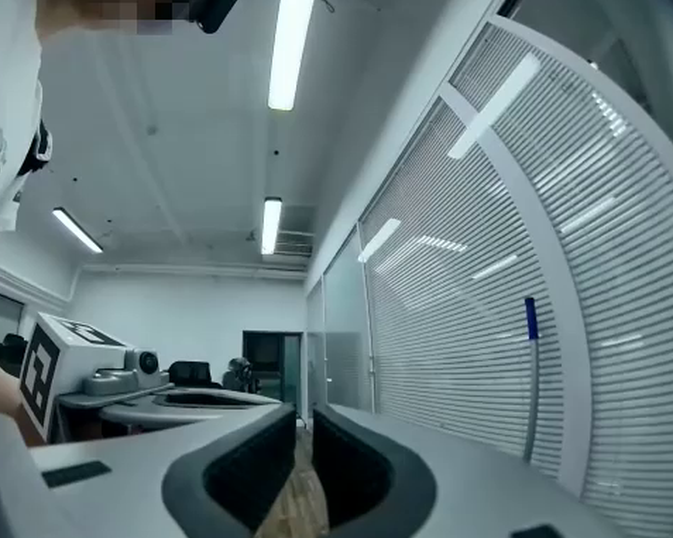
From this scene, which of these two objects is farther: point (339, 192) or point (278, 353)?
point (278, 353)

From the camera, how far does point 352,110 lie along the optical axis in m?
2.213

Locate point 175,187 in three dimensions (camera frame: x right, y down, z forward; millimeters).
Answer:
(-2308, -1301, 2550)

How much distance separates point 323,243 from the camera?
3.126 m

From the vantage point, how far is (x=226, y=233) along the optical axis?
3769 mm

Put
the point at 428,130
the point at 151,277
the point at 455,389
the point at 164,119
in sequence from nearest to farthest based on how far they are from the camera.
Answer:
the point at 455,389 → the point at 428,130 → the point at 164,119 → the point at 151,277

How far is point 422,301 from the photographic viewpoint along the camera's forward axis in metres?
1.141

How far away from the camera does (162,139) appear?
6.206ft

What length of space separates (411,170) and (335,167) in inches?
67.08

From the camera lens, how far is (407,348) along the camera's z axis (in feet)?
3.923

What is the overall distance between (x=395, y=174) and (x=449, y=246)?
735 mm

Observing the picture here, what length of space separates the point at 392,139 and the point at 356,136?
2.623 ft

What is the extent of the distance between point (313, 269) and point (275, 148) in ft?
6.307

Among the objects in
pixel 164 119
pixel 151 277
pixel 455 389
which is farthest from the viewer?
pixel 151 277

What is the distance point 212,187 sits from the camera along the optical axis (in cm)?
277.3

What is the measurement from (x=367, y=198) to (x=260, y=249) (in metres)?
2.974

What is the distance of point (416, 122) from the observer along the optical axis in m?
1.179

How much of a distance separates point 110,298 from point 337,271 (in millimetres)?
4464

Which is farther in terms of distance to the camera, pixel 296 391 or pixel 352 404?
pixel 296 391

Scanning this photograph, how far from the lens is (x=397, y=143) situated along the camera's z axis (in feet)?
4.655

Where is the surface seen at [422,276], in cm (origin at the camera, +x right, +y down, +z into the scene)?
(47.6, 3.2, 116.2)

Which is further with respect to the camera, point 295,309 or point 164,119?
point 295,309

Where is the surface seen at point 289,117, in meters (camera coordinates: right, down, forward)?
(-0.480, -1.782, 2.225)
